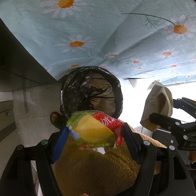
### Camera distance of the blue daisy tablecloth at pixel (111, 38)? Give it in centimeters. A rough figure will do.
Looks like 14 cm.

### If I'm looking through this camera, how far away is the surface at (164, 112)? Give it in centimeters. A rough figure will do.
Around 11 cm.

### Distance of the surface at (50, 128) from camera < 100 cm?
Yep.

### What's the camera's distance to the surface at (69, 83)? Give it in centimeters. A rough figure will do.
I'd estimate 35 cm.

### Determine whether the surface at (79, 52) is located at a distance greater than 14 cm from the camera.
Yep.

